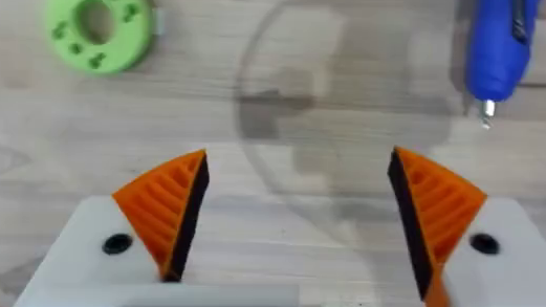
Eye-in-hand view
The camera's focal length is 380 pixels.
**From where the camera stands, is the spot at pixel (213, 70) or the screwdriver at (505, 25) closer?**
the screwdriver at (505, 25)

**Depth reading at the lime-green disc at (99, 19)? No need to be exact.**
14 inches

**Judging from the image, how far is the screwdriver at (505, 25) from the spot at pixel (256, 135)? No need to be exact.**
9 inches

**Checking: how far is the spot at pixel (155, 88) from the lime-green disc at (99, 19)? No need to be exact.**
3 inches

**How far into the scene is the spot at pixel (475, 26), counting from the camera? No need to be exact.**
12 inches

